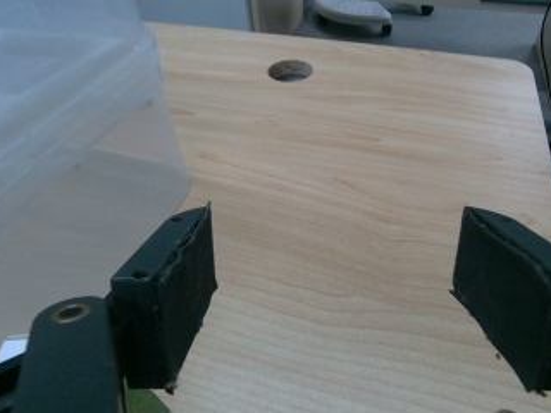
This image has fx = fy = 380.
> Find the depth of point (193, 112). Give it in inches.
14.4
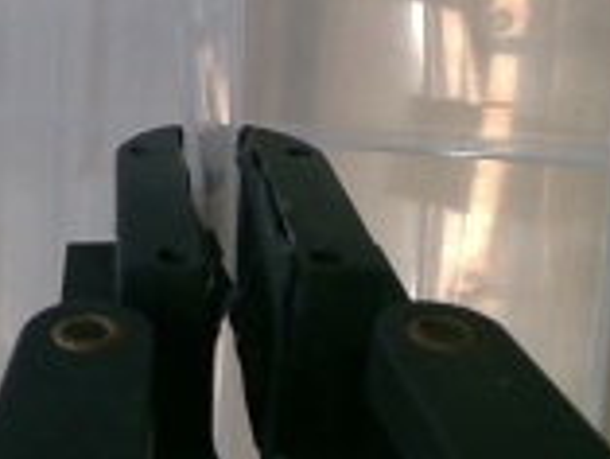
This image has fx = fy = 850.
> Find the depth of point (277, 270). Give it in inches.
3.4
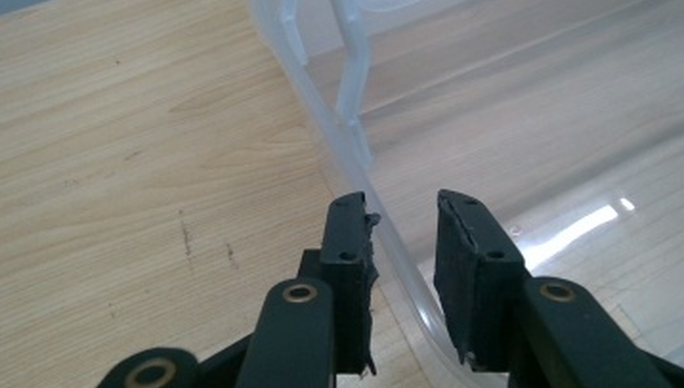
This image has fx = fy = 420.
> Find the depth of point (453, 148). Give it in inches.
9.4
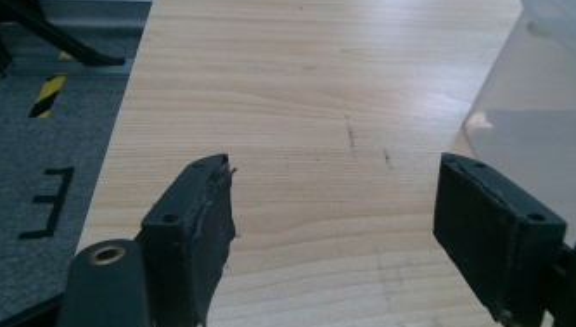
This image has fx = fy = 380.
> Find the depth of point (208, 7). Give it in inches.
13.3
